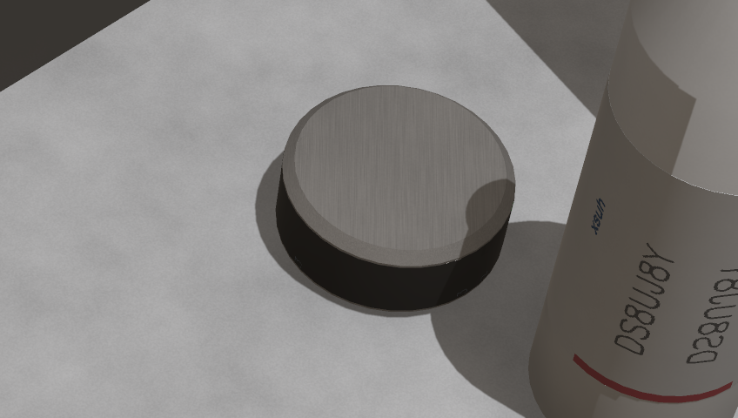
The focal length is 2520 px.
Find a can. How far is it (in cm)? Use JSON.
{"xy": [394, 198], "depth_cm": 89.6}
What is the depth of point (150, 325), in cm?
89.2
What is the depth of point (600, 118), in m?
0.792
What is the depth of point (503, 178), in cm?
90.8
